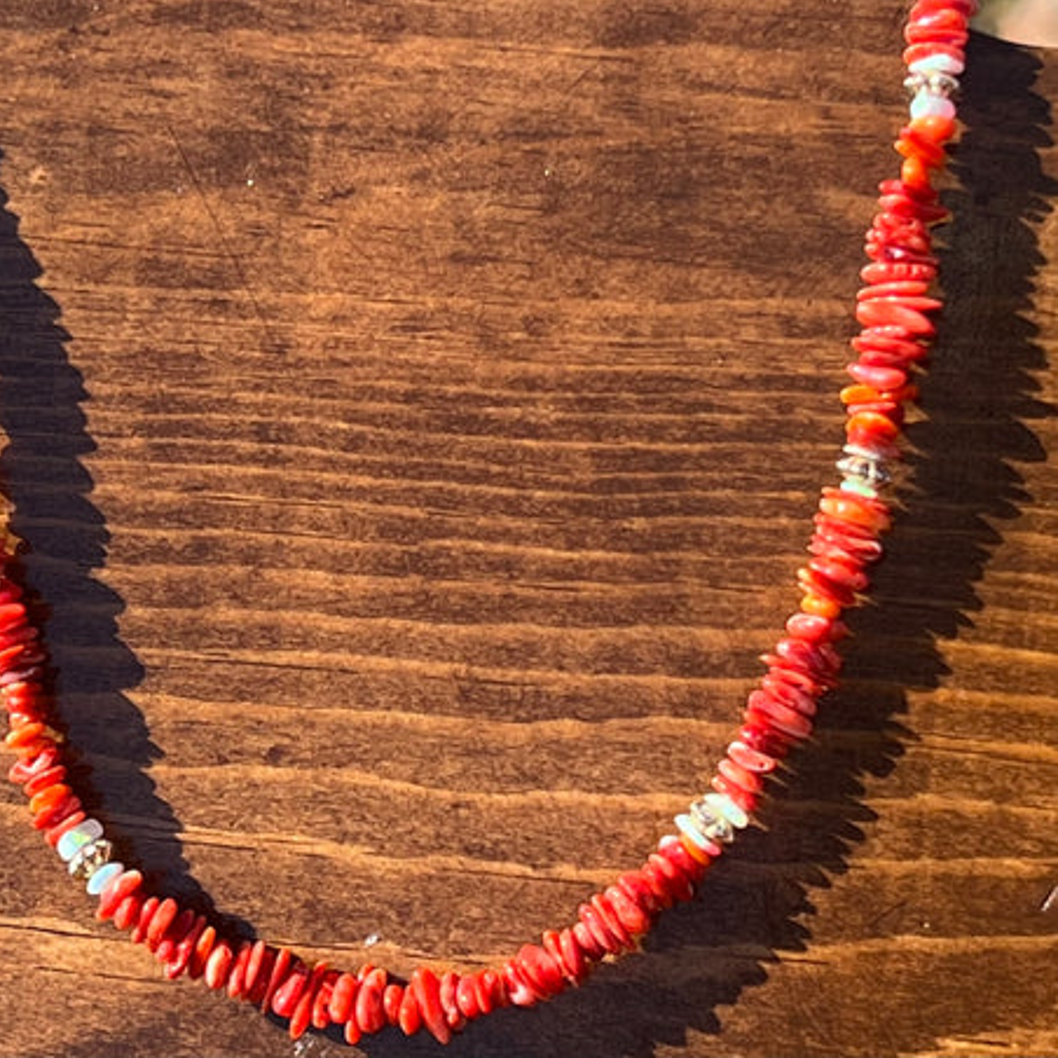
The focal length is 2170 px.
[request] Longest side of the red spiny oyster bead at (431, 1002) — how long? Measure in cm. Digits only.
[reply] 1.1
